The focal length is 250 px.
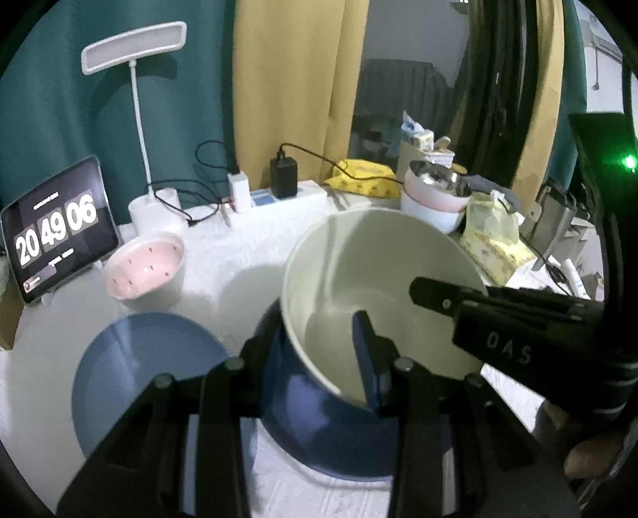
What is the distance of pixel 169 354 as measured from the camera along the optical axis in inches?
7.58

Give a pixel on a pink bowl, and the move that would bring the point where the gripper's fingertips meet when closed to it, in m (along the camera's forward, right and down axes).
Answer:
(146, 267), offset (0.155, -0.241, -0.021)

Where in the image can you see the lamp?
(135, 52)

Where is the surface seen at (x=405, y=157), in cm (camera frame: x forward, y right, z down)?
(47.9, 19.1, -21.7)

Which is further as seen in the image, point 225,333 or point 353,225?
point 225,333

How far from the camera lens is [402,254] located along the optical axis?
0.539 feet

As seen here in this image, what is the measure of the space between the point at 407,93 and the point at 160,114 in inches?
33.24

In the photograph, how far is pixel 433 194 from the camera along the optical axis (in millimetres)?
324

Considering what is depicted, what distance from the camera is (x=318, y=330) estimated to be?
0.154 m

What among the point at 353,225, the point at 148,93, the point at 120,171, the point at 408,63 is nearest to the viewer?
the point at 353,225

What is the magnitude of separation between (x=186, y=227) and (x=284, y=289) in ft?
1.143

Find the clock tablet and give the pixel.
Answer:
[55, 222]

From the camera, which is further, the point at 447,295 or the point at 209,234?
the point at 209,234

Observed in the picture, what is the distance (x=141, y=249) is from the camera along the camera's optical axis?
0.277 meters

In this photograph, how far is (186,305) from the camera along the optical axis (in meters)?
0.268

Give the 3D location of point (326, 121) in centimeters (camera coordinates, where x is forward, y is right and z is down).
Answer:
(40.1, 1.7, -24.9)

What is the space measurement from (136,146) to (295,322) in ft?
1.280

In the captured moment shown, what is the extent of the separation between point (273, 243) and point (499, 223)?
1.148ft

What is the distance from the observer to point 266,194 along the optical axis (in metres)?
0.432

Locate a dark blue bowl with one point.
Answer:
[319, 430]

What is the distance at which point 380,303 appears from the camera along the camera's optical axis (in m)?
0.175

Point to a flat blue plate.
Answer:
(147,378)
